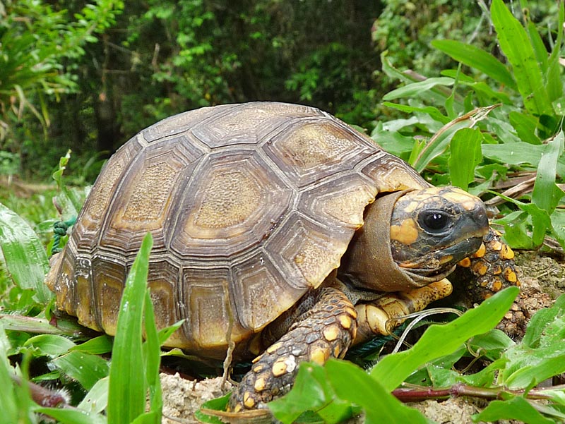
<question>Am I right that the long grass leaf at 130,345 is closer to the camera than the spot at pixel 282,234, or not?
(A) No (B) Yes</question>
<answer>B</answer>
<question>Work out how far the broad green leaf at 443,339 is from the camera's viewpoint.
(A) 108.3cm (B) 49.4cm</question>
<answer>B</answer>
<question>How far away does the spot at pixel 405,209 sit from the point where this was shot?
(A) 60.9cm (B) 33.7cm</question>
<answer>A</answer>
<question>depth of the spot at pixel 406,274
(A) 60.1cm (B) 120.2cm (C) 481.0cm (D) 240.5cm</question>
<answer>A</answer>
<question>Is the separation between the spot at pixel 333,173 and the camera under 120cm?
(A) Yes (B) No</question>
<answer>A</answer>
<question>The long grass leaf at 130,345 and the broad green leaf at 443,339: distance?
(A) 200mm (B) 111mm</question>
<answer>A</answer>
